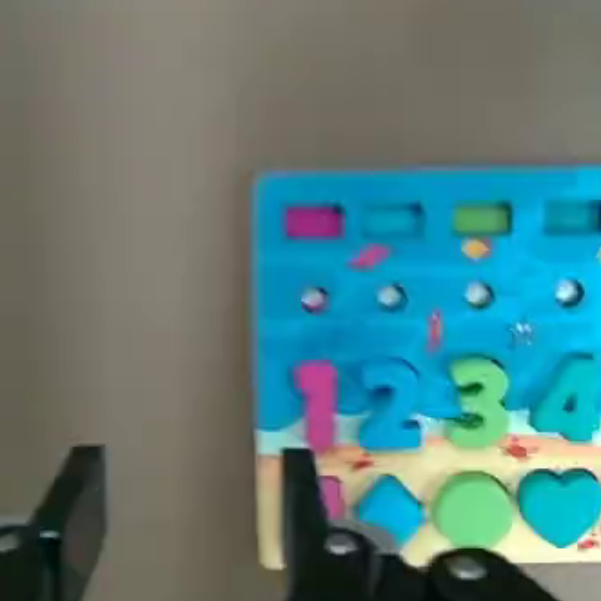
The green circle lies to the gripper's right.
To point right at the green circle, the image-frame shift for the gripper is down.
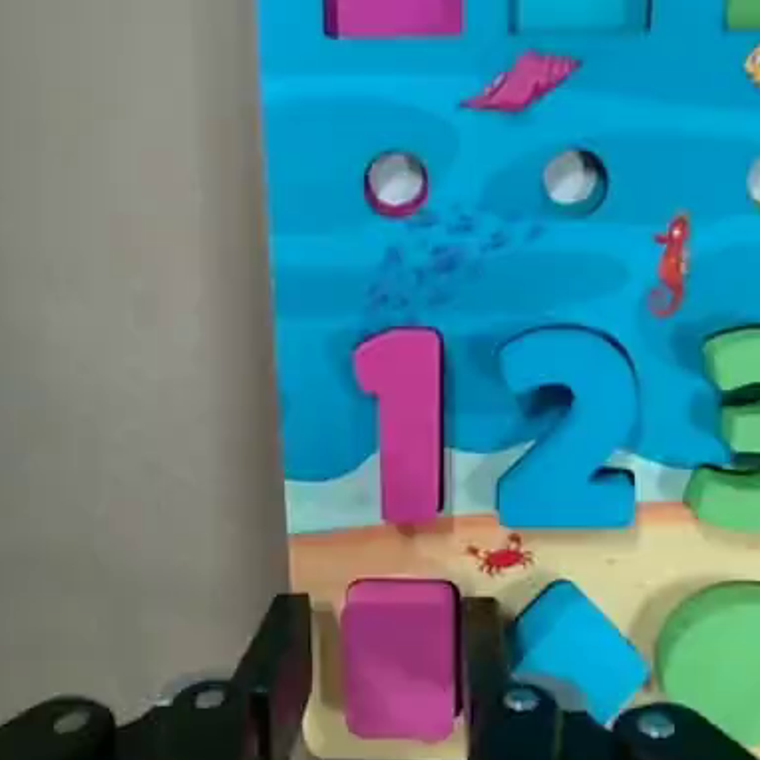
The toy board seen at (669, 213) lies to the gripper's right.
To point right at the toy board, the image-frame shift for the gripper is up.
